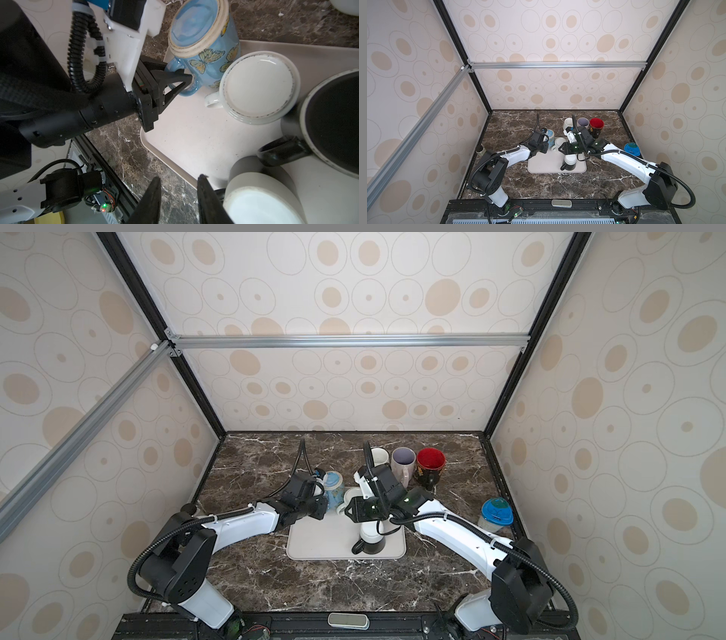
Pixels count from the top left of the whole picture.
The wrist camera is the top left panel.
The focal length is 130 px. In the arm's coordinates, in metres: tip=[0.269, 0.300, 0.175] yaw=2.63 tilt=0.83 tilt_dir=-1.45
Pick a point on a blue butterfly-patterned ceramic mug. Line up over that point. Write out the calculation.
Blue butterfly-patterned ceramic mug: at (205, 38)
Going straight down, the gripper lands at: (225, 153)
Gap right in the picture ≈ 0.013 m (measured in the arm's xy plane; from this camera angle, the point appears left of the landing spot)
Gap up in the picture ≈ 0.134 m
Picture right, in the arm's axes = (cos(yaw), sin(yaw)) = (cos(2.63), sin(2.63)) = (-0.872, 0.490)
Picture up, in the arm's axes = (-sin(yaw), cos(yaw)) = (-0.490, -0.872)
Move = gap right × picture right + gap up × picture up = 0.013 × (-0.872, 0.490) + 0.134 × (-0.490, -0.872) = (-0.077, -0.110) m
New position = tip + move = (0.269, 0.300) + (-0.077, -0.110) = (0.192, 0.190) m
Length of the move = √((-0.077)² + (-0.110)²) = 0.134 m
Already lined up (within 0.02 m)? 0.134 ≥ 0.02, so no
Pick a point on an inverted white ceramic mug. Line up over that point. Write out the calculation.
Inverted white ceramic mug: at (258, 85)
Going straight down, the gripper lands at: (225, 153)
Gap right in the picture ≈ 0.059 m
Gap up in the picture ≈ 0.083 m
Picture right, in the arm's axes = (cos(yaw), sin(yaw)) = (cos(2.63), sin(2.63)) = (-0.872, 0.490)
Picture up, in the arm's axes = (-sin(yaw), cos(yaw)) = (-0.490, -0.872)
Move = gap right × picture right + gap up × picture up = 0.059 × (-0.872, 0.490) + 0.083 × (-0.490, -0.872) = (-0.092, -0.043) m
New position = tip + move = (0.269, 0.300) + (-0.092, -0.043) = (0.177, 0.257) m
Length of the move = √((-0.092)² + (-0.043)²) = 0.102 m
Already lined up (within 0.02 m)? 0.102 ≥ 0.02, so no
